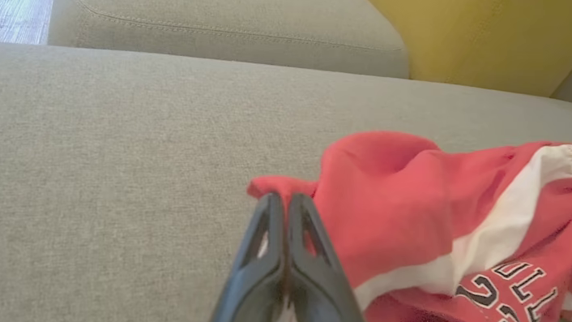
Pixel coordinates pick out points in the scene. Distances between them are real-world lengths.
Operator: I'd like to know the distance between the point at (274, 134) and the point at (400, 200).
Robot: 158 mm
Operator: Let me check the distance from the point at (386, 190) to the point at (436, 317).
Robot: 64 mm
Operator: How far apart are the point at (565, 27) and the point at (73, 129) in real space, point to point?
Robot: 772 mm
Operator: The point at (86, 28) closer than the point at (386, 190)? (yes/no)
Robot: no
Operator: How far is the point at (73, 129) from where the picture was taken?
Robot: 260 mm
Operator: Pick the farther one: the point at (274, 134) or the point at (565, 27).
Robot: the point at (565, 27)
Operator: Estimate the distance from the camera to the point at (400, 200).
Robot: 167 mm
